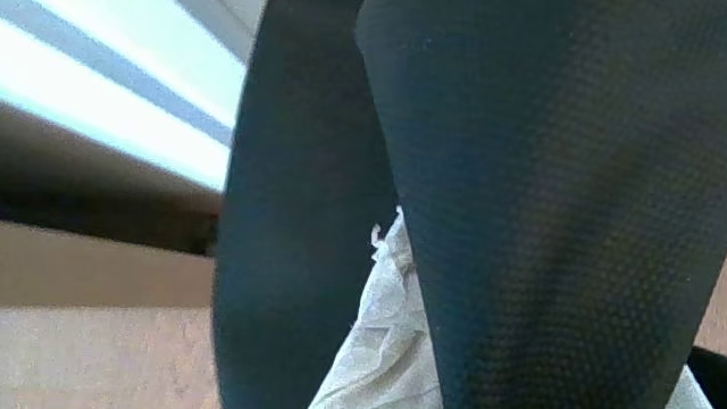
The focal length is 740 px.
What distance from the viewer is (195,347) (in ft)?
2.60

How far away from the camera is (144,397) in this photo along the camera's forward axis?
2.609 feet

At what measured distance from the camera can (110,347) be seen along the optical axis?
810 millimetres

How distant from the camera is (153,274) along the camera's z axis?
52.5cm

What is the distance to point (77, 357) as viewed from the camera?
0.81m

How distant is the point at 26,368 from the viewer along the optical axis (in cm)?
82.3

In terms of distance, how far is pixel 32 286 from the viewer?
400 mm

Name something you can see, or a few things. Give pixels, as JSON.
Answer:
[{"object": "strap", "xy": [565, 172]}]
